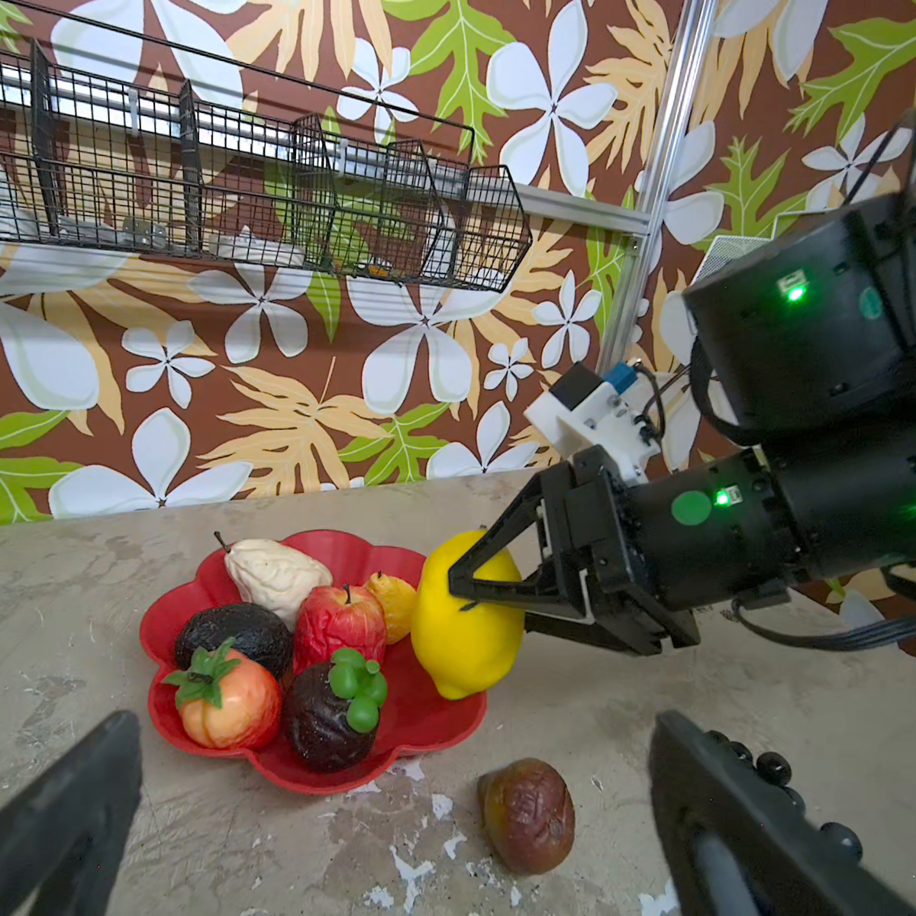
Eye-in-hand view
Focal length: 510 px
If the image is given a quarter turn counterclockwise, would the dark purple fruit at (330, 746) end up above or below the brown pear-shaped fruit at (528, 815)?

below

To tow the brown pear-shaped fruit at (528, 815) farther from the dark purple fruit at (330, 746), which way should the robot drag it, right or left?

right

